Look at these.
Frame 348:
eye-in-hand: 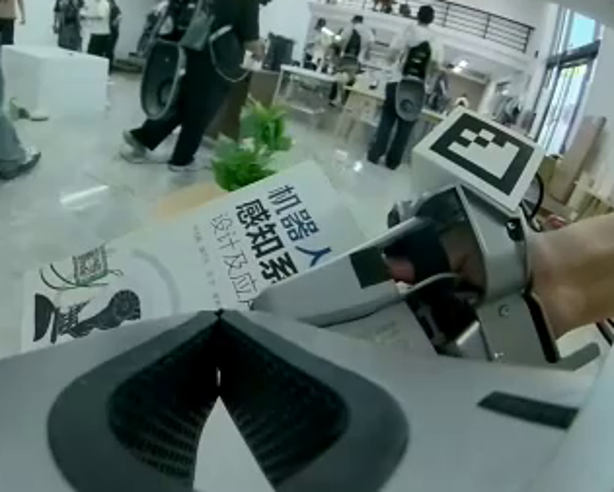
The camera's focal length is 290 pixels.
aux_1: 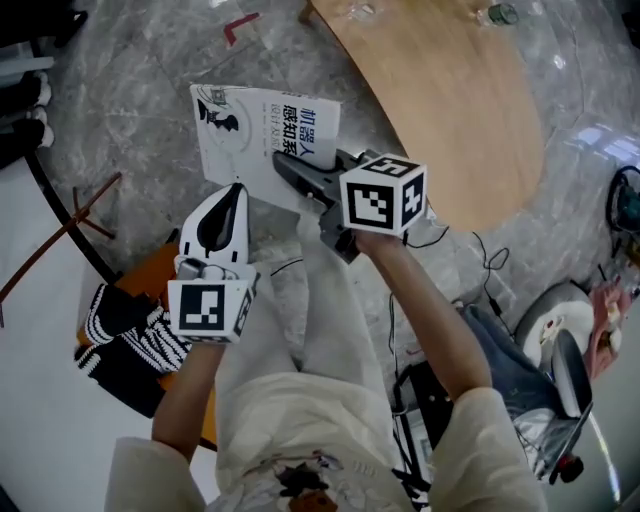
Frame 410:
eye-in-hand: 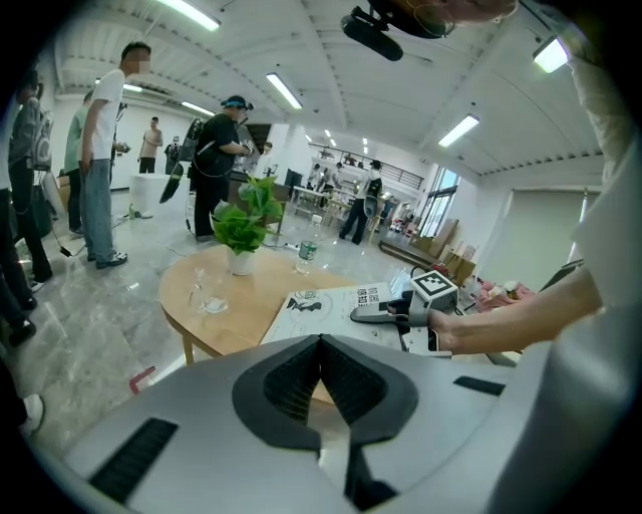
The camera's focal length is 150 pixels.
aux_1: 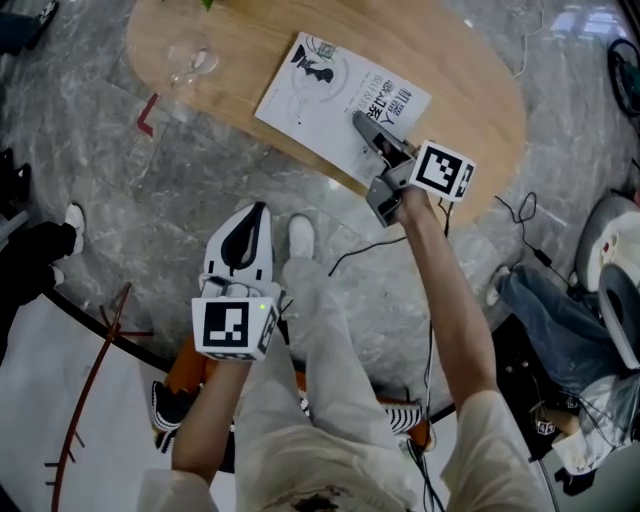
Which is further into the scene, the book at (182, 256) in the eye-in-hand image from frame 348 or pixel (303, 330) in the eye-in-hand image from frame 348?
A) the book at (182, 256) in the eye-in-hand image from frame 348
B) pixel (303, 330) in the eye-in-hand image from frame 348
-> A)
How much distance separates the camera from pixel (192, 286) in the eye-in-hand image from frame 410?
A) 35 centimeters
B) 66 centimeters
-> A)
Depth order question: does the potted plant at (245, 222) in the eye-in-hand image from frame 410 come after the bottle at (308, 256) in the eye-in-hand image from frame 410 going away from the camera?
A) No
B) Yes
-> A)
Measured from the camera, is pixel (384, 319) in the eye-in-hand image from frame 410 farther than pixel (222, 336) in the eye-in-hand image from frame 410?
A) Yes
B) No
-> B)
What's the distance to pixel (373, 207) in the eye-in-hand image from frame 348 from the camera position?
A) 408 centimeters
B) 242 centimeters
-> B)
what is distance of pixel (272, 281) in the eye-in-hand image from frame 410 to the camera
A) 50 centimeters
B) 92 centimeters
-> A)
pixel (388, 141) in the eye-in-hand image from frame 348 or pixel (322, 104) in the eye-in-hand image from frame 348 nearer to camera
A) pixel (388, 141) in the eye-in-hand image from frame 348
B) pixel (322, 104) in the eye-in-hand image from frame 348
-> A)
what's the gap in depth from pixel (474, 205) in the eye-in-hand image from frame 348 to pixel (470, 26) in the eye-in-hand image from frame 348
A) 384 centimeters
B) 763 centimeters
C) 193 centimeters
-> A)
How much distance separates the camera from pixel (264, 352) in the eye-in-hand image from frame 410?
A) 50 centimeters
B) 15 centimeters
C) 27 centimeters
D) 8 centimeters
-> D)
